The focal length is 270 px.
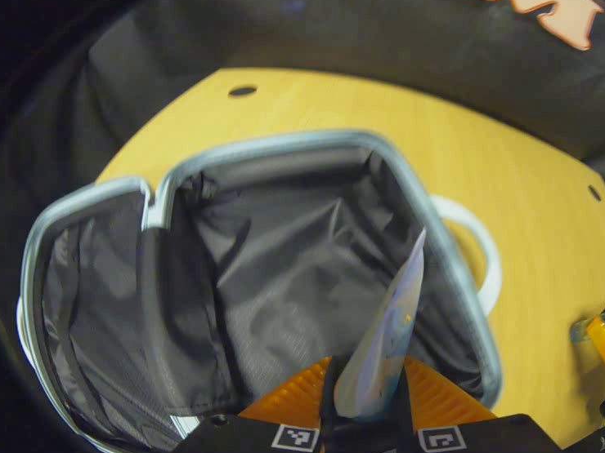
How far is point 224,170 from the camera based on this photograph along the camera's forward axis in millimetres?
244

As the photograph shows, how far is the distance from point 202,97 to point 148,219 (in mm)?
385

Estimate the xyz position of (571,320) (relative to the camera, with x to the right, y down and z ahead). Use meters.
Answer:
(0.357, 0.140, 0.188)

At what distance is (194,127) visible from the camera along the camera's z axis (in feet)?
1.243

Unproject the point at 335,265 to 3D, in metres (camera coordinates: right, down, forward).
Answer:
(0.030, 0.040, 0.233)

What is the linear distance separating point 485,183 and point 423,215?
220 millimetres

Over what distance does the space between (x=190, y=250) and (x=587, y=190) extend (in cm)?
78.5

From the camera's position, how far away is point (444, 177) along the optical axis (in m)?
0.320

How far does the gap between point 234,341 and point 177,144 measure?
0.322 meters

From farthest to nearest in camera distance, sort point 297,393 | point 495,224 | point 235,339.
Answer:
point 495,224
point 235,339
point 297,393

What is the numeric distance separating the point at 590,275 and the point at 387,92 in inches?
21.94

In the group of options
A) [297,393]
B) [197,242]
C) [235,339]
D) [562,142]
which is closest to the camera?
[297,393]

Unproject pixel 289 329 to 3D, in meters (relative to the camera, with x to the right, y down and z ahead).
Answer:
(-0.014, 0.096, 0.203)

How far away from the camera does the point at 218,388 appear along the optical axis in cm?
15.2

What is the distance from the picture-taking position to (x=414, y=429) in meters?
0.051

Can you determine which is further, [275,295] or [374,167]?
[374,167]

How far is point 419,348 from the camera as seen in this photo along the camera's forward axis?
185 mm

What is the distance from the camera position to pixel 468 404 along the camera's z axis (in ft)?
0.193

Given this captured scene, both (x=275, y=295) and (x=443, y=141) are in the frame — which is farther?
(x=443, y=141)

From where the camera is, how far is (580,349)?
0.520 ft

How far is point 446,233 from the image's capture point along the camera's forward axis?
7.32 inches

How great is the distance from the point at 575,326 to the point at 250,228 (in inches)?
16.90

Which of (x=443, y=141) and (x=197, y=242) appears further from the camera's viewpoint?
(x=443, y=141)
